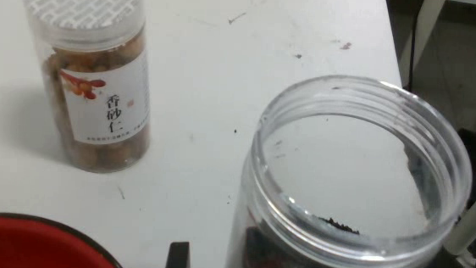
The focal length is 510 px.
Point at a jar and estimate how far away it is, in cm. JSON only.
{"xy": [89, 37], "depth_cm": 26.3}
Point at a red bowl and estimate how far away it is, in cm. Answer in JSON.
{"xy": [19, 266], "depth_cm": 26.6}
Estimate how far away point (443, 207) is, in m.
0.15
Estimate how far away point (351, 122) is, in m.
0.16
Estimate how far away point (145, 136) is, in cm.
35.1
